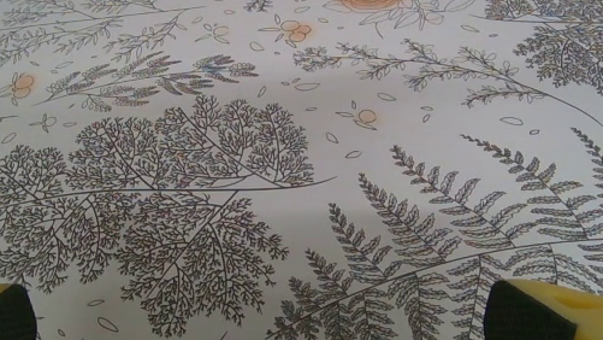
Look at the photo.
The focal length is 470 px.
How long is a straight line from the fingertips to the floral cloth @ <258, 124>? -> 4.9 in
